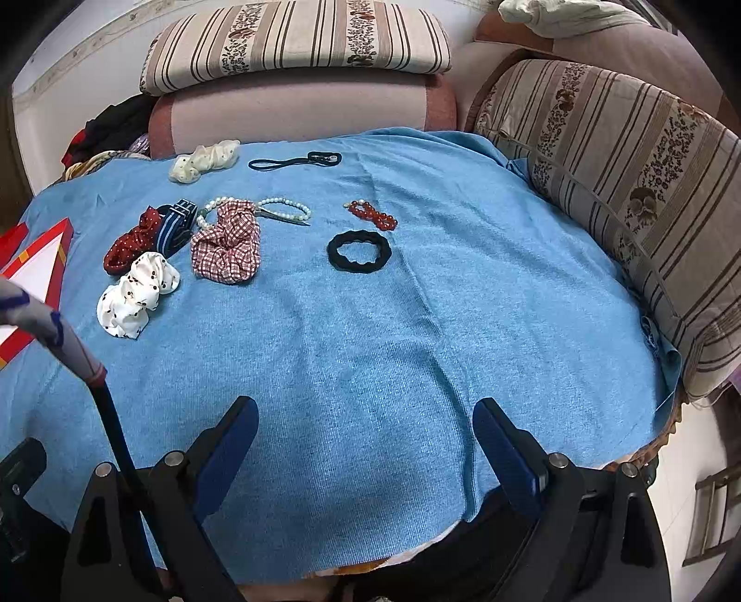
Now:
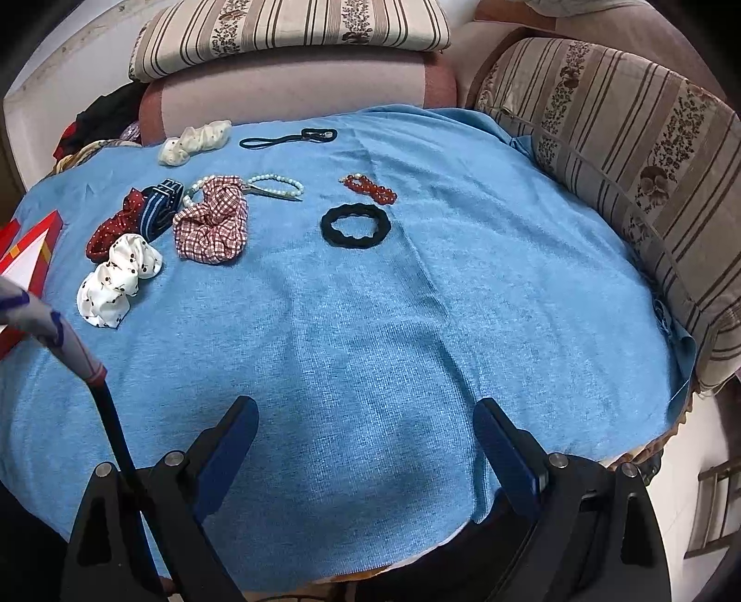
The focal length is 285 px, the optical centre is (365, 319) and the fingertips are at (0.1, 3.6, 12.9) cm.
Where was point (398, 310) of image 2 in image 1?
[397, 330]
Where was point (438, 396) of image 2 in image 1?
[431, 406]
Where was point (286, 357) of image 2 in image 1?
[298, 370]
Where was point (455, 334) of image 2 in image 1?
[448, 351]
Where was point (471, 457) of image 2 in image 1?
[461, 461]
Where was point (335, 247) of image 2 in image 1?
[341, 271]
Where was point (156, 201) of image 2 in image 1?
[173, 221]
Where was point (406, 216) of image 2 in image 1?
[406, 242]
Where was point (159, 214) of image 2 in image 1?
[175, 233]
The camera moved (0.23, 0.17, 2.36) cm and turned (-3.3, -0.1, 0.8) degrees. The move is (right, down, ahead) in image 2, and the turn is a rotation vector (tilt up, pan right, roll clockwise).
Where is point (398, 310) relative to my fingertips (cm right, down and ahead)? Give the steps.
Same point in image 1: (397, 330)
Lens distortion: small
With the camera's turn undone = (397, 330) rotated by (3.3, 0.1, -0.8) degrees = (398, 313)
Disparity in y = 313 - 310 = 3 px, too small to triangulate
Estimated depth: about 18.9 cm
Right of the camera = (x - centre x) * depth / focal length = (398 - 365) * 18.9 / 285 = 2.2 cm
Down from the camera = (y - centre y) * depth / focal length = (310 - 319) * 18.9 / 285 = -0.6 cm
Offset = (right, down, depth) - fingertips = (2.2, -0.6, 18.9) - (0.1, 3.6, 12.9) = (2.1, -4.2, 6.0) cm
Between the fingers? no
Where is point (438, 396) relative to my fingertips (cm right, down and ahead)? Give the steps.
Same point in image 1: (431, 406)
Lens distortion: small
With the camera's turn undone = (431, 406) rotated by (3.3, 0.1, -0.8) degrees = (432, 387)
Disparity in y = 387 - 396 = -9 px, too small to triangulate
Estimated depth: about 15.9 cm
Right of the camera: about 4.3 cm
Down from the camera: about 4.5 cm
Offset = (right, down, depth) - fingertips = (4.3, 4.5, 15.9) - (0.1, 3.6, 12.9) = (4.2, 0.9, 3.0) cm
Between the fingers? no
